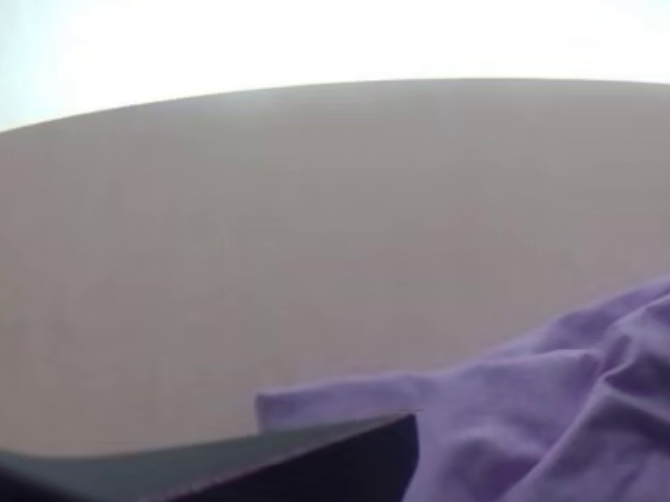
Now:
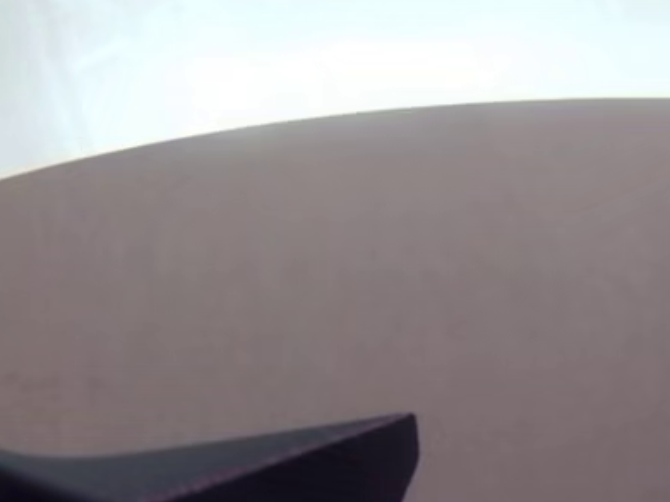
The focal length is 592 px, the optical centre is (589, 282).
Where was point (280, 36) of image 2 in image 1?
[256, 8]
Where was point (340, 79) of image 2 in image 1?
[312, 51]
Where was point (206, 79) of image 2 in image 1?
[184, 47]
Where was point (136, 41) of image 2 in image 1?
[119, 8]
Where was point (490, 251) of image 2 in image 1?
[440, 218]
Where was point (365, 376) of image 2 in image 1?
[314, 330]
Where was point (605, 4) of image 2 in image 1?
out of view
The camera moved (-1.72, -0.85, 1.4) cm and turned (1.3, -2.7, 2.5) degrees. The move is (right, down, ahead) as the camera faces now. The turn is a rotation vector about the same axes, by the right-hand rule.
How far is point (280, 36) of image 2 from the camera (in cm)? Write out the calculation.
In image 1: (256, 8)
Lens distortion: too large to triangulate
Depth by eye ≈ 39.0 cm
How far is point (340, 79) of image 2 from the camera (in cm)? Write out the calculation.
In image 1: (312, 51)
Lens distortion: too large to triangulate
Depth by eye ≈ 45.6 cm
